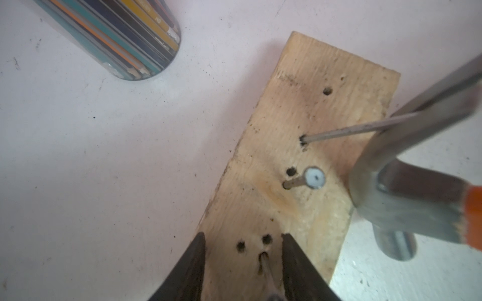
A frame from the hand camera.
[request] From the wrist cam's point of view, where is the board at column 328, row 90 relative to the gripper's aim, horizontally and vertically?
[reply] It needs 2.3 inches right and 2.7 inches up.
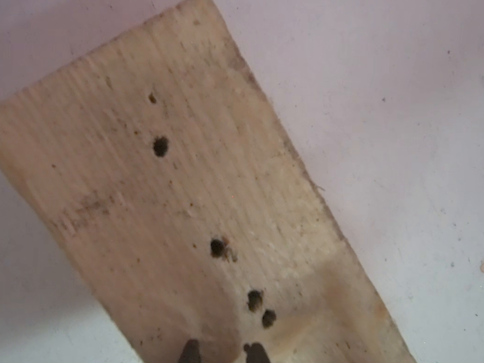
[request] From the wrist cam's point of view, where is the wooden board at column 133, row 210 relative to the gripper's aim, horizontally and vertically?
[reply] It needs 1.0 inches left and 1.5 inches up.
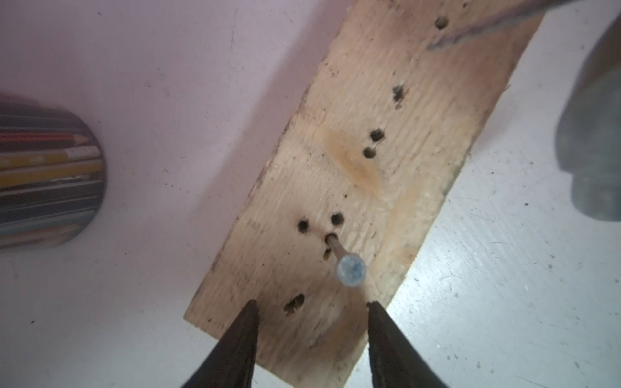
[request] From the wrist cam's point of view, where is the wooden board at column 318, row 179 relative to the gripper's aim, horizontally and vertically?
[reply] It needs 0.1 inches right and 1.9 inches up.
